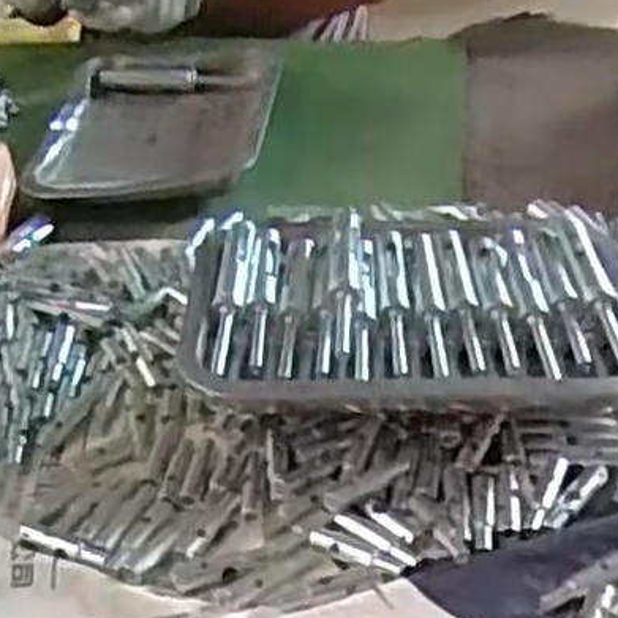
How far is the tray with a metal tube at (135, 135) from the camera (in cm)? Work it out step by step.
Edge pixels: (21, 191), (281, 60)
Physical size ≈ 24.6 cm
Apparent size = sqrt((281 - 21)^2 + (191 - 60)^2) = 291 px
Focal length ≈ 1090 px
Depth = focal length * physical size / apparent size = 1090 * 24.6 / 291 = 92.1 cm
